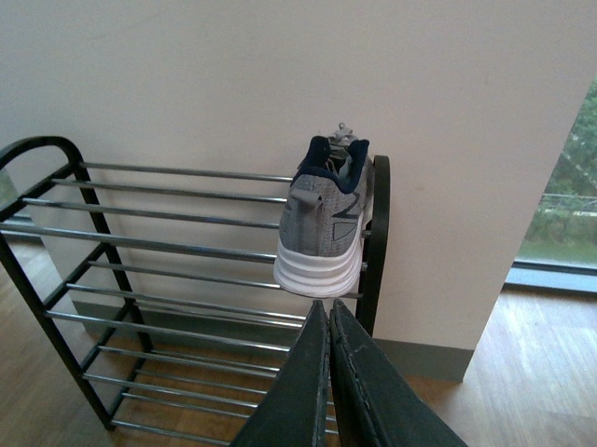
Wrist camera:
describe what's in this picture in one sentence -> A grey sneaker with a white sole and dark blue lining sits on a black and silver metal rack, standing on a wood-look floor against a white wall beside a window.
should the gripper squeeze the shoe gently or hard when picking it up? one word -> Gently
What's the z-distance of the rack near 378,242 from the camera? (Unit: inches) Round it. Reply in plain English. -> It's 14 inches away.
